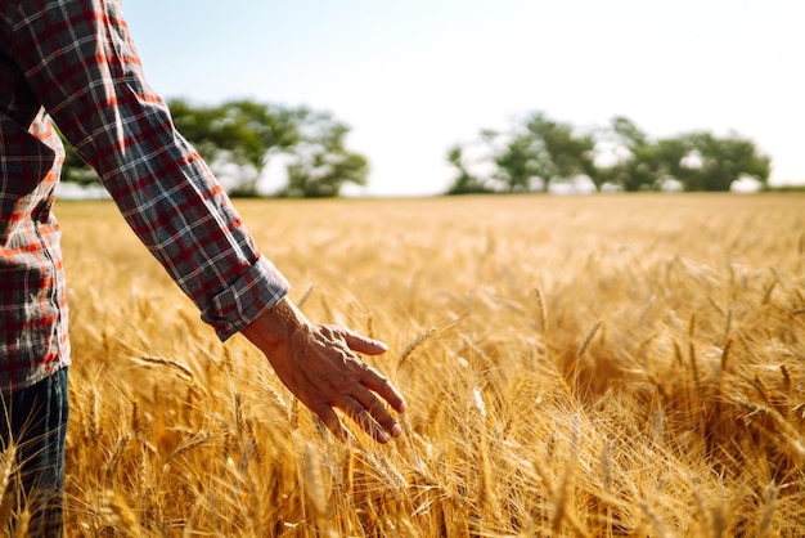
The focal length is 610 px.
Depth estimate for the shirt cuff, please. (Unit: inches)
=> 24.4
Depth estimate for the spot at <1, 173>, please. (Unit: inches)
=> 22.6
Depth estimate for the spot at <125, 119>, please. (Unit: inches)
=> 23.3
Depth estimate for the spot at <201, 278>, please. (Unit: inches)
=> 24.2
